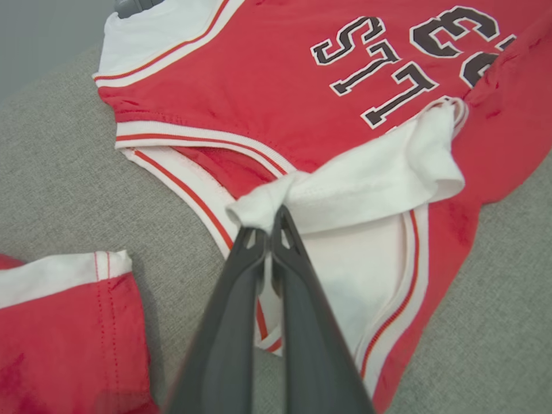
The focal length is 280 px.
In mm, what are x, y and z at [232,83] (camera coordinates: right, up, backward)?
(-32, 90, -200)

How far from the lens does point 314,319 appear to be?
0.214 ft

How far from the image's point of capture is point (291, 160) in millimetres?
173

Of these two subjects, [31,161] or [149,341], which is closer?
[149,341]

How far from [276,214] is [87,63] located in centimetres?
24.8

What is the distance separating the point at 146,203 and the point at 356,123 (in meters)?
0.144

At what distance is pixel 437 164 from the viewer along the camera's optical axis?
0.429ft

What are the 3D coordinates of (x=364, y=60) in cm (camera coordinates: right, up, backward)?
(6.5, 10.9, -20.8)

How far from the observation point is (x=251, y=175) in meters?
0.173

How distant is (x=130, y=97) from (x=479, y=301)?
0.820 feet

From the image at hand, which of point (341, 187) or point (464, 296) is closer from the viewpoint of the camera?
point (341, 187)

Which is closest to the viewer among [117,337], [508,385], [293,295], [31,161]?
[293,295]

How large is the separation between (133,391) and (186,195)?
0.101 meters

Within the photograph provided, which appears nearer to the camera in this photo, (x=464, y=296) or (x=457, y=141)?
(x=464, y=296)

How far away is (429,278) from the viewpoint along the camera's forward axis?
15.1 cm

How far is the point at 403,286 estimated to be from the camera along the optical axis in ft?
0.470

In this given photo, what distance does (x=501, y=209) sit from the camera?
0.573 feet

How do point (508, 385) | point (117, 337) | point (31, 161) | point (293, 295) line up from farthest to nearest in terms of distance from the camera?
point (31, 161), point (508, 385), point (117, 337), point (293, 295)

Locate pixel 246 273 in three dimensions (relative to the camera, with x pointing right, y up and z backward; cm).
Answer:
(-0.8, -1.8, -7.5)

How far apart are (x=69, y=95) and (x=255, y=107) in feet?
0.508

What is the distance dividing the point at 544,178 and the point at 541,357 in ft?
0.356

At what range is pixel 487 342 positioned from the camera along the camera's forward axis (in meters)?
0.151

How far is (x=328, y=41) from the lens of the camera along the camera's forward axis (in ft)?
0.708
